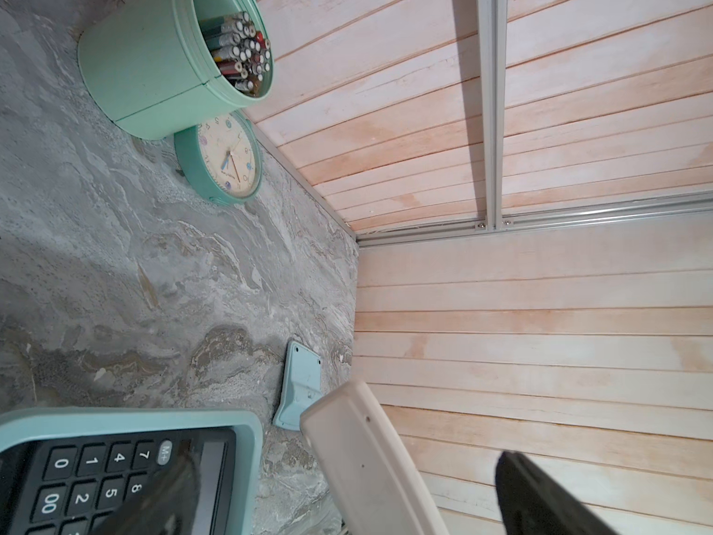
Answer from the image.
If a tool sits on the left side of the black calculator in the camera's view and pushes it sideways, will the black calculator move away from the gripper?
no

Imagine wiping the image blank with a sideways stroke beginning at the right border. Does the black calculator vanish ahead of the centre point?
no

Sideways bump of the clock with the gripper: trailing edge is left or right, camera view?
right

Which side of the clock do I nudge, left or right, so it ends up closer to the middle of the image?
left

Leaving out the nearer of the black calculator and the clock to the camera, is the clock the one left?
yes

